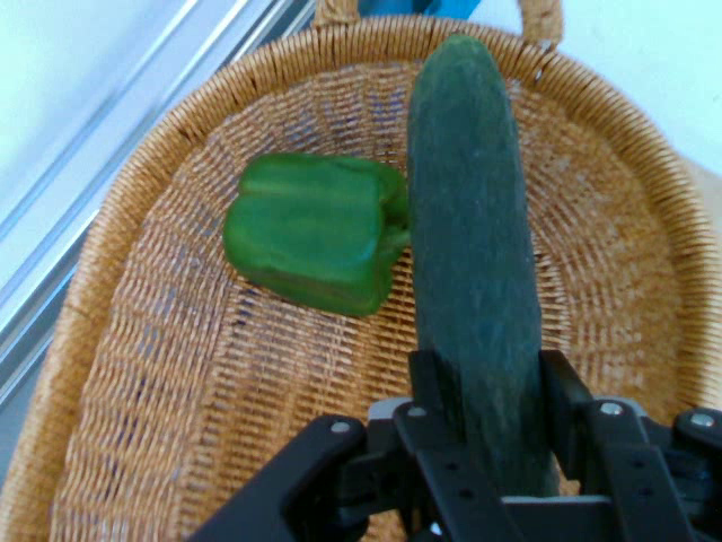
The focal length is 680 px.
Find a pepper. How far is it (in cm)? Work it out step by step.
Location: (310, 232)
Endpoints: (228, 209), (404, 248)
Apparent span = sqrt((404 - 228)**2 + (248 - 209)**2) = 180 px
Physical span ~ 8.4 cm
Depth = focal length * physical span / apparent span = 680 * 8.4 / 180 = 31.7 cm
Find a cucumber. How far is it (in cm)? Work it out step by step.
Location: (474, 259)
Endpoints: (414, 272), (534, 263)
Apparent span = sqrt((534 - 414)**2 + (272 - 263)**2) = 120 px
Physical span ~ 3.2 cm
Depth = focal length * physical span / apparent span = 680 * 3.2 / 120 = 18.1 cm
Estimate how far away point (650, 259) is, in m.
0.30
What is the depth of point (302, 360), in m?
0.34
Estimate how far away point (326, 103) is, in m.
0.35
